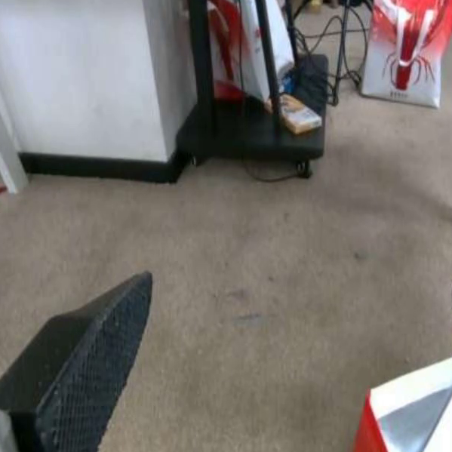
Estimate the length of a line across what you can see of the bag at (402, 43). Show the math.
Actual size ≈ 25.3 cm
Opposite edges: (370, 38), (444, 50)
Apparent size = √((444 - 370)² + (50 - 38)²) = 75 px
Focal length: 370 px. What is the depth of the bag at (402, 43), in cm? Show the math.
Depth = focal length · actual size / apparent size = 370 · 25.3 / 75 = 124.8 cm
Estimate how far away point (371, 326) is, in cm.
70.6
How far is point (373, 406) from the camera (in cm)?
24.7
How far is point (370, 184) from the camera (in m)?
1.029
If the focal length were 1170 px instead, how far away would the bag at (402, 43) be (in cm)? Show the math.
Depth = focal length · actual size / apparent size = 1170 · 25.3 / 75 = 394.7 cm
